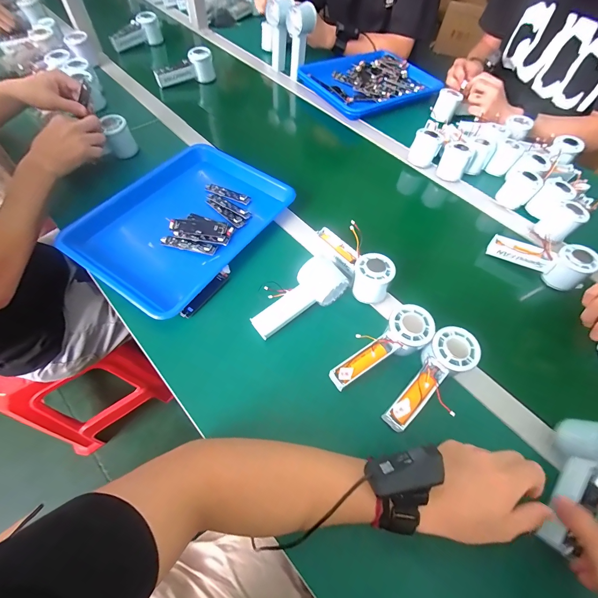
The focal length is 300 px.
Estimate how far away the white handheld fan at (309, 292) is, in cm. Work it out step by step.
Endpoints: (336, 266), (263, 339)
Actual span ≈ 15.0 cm
Span in pixels = √((336 - 263)² + (339 - 266)²) = 103 px
Depth = focal length × actual span / span in pixels = 300 × 15.0 / 103 = 43.7 cm
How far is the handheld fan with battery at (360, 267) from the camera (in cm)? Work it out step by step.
Endpoints: (318, 236), (395, 273)
Actual span ≈ 13.5 cm
Span in pixels = √((395 - 318)² + (273 - 236)²) = 85 px
Depth = focal length × actual span / span in pixels = 300 × 13.5 / 85 = 47.6 cm
